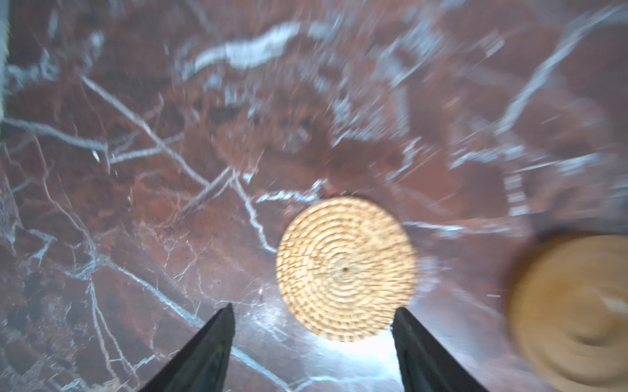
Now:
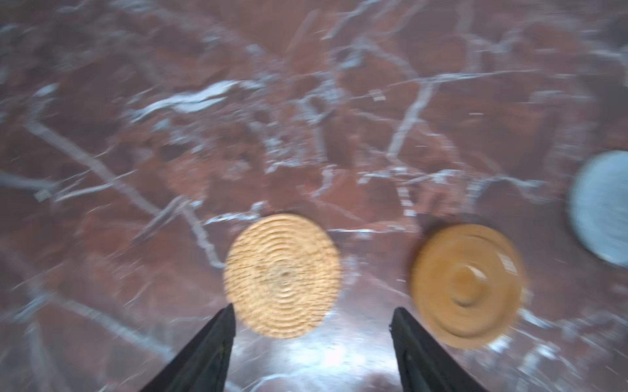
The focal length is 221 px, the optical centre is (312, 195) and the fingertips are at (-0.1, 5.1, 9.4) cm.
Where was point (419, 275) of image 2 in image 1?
[525, 294]
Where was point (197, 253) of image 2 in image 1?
[247, 233]
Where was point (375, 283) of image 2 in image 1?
[458, 295]
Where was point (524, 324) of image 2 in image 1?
out of view
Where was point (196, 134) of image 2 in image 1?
[251, 94]
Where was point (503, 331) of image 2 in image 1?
out of view
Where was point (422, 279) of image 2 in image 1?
[529, 299]
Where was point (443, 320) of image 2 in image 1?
[552, 356]
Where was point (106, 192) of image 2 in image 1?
[156, 157]
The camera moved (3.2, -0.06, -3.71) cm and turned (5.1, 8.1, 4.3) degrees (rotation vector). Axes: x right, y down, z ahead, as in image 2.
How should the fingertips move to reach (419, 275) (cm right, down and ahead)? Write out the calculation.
Same point in image 1: (525, 294)
Lens distortion: small
With the camera's turn undone = (525, 294) rotated by (-5.1, -8.1, -4.3) degrees = (485, 291)
Parallax in x = 485 - 419 = 66 px
Pixels from centre = 485 - 312 = 173 px
Depth = (focal length * move right - pixels from centre * move ahead) / parallax = (221 * 3.2 - 173 * (-3.71)) / 66 = (707.2 - (-641.83)) / 66 = 1349.03 / 66 = 20.4 cm
Right of the camera ~ 9.9 cm
Down from the camera ~ 7.0 cm
From the fingertips = (right, down, depth) - fingertips = (9.9, 7.0, 20.4) - (-0.1, 5.1, 9.4) = (10.0, 1.9, 11.0) cm
Is that point where the fingertips would close? no
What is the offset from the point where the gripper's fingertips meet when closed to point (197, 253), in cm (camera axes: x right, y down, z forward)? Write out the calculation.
Same point in image 1: (247, 233)
Lens distortion: small
With the camera's turn undone = (247, 233) rotated by (-5.1, -8.1, -4.3) degrees = (214, 263)
Parallax in x = 214 - 197 = 17 px
Pixels from centre = 214 - 312 = -98 px
Depth = (focal length * move right - pixels from centre * move ahead) / parallax = (221 * 3.2 - (-98) * (-3.71)) / 17 = (707.2 - 363.58) / 17 = 343.62 / 17 = 20.2 cm
Right of the camera ~ -10.6 cm
Down from the camera ~ 4.9 cm
From the fingertips = (right, down, depth) - fingertips = (-10.6, 4.9, 20.2) - (-0.1, 5.1, 9.4) = (-10.5, -0.2, 10.8) cm
Is that point where the fingertips would close? no
